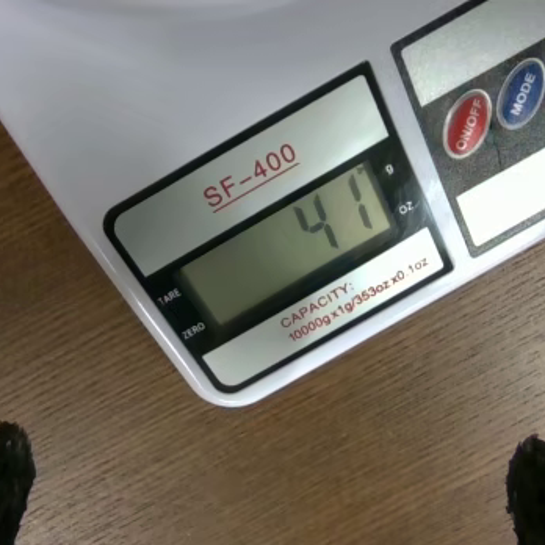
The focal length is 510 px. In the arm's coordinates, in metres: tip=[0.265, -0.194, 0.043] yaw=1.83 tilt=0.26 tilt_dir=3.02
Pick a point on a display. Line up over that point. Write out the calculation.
Display: pixel (335, 218)
Spot straight below the gripper: (261, 382)
Gap right in the picture ≈ 0.017 m
Gap up in the picture ≈ 0.043 m
Picture right, in the arm's axes = (cos(yaw), sin(yaw)) = (cos(1.83), sin(1.83)) = (-0.256, 0.967)
Picture up, in the arm's axes = (-sin(yaw), cos(yaw)) = (-0.967, -0.256)
Move = gap right × picture right + gap up × picture up = 0.017 × (-0.256, 0.967) + 0.043 × (-0.967, -0.256) = (-0.046, 0.005) m
New position = tip + move = (0.265, -0.194) + (-0.046, 0.005) = (0.219, -0.189) m
Distance to move = √((-0.046)² + 0.005²) = 0.046 m
Lined up before moving (within 0.02 m)? 0.046 ≥ 0.02, so no
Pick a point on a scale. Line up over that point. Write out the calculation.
Scale: pixel (304, 155)
Spot straight below the gripper: (261, 382)
Gap right in the picture ≈ 0.009 m
Gap up in the picture ≈ 0.058 m
Picture right, in the arm's axes = (cos(yaw), sin(yaw)) = (cos(1.83), sin(1.83)) = (-0.256, 0.967)
Picture up, in the arm's axes = (-sin(yaw), cos(yaw)) = (-0.967, -0.256)
Move = gap right × picture right + gap up × picture up = 0.009 × (-0.256, 0.967) + 0.058 × (-0.967, -0.256) = (-0.058, -0.006) m
New position = tip + move = (0.265, -0.194) + (-0.058, -0.006) = (0.207, -0.200) m
Distance to move = √((-0.058)² + (-0.006)²) = 0.058 m
Lined up before moving (within 0.02 m)? 0.058 ≥ 0.02, so no
